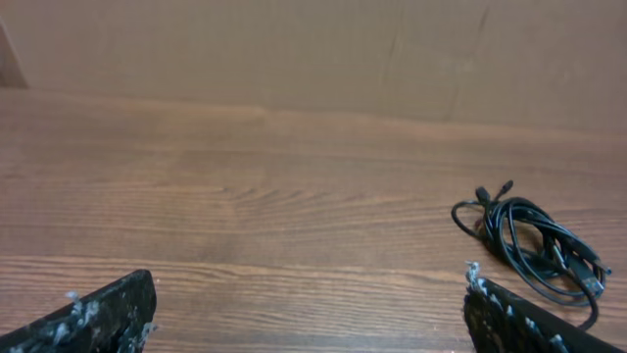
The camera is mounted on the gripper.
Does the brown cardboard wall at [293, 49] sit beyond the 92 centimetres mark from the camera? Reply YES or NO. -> NO
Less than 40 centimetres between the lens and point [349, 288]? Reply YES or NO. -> YES
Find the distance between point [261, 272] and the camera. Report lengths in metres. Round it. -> 0.32
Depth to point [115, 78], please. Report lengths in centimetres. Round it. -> 58
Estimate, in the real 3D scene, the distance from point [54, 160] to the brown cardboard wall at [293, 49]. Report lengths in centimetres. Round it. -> 40
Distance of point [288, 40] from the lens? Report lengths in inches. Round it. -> 22
